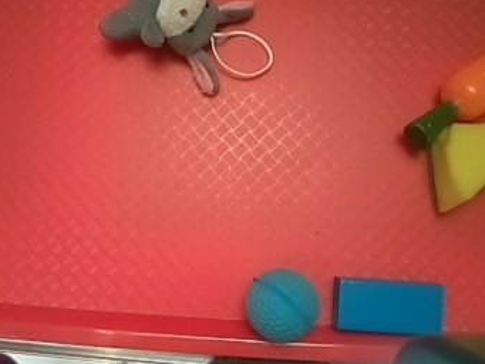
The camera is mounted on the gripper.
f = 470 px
Depth estimate for the yellow sponge seen at x=480, y=161, please.
Answer:
26.9 centimetres
What distance is the blue ball seen at x=282, y=304 from the camera at?
Answer:
23.8 centimetres
Distance of the blue block seen at x=388, y=304 from the lens?
Answer:
26.0 centimetres
Please report the distance between the lens and the grey plush toy seen at x=165, y=9.
Answer:
26.2 centimetres
In three-dimensional space, how far apart are the grey plush toy seen at x=165, y=9 and the blue ball seen at x=282, y=304?
Answer:
17.2 centimetres
How far does the camera sit from point x=72, y=174?
Answer:
27.6 centimetres
